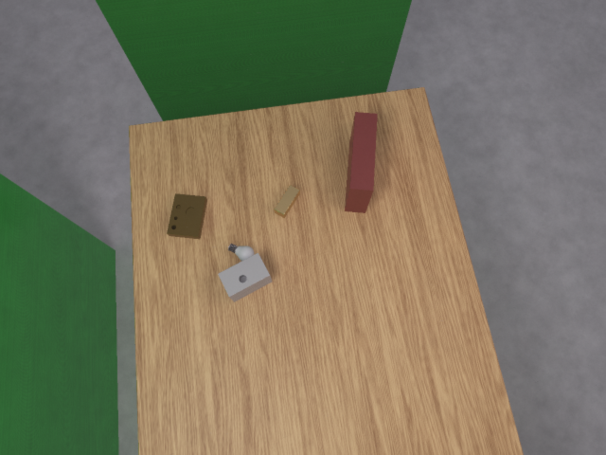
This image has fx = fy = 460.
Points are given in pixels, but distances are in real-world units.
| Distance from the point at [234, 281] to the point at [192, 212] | 158 mm |
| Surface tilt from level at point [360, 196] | 90 deg |
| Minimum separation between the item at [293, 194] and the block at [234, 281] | 84 mm |
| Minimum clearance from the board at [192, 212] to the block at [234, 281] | 84 mm |
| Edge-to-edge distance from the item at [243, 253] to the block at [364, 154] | 172 mm |
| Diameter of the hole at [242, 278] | 12 mm |
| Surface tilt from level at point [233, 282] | 0 deg |
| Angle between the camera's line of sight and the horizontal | 72 deg |
